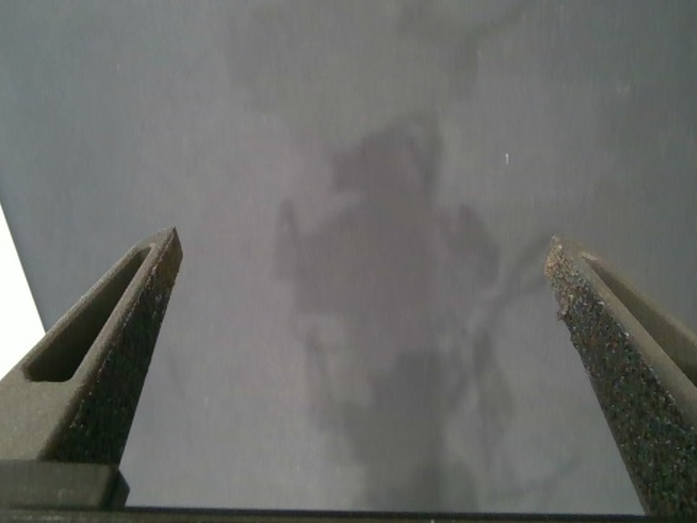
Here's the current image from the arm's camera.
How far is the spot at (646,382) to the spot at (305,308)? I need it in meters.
Approximately 0.232 m

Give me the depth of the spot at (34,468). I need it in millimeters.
Approximately 58 mm

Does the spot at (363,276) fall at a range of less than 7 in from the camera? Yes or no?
No

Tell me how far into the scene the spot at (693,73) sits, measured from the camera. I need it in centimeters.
Approximately 25.3 cm

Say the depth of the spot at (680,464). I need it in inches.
Approximately 3.0 in

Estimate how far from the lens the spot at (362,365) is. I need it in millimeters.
Approximately 311 mm

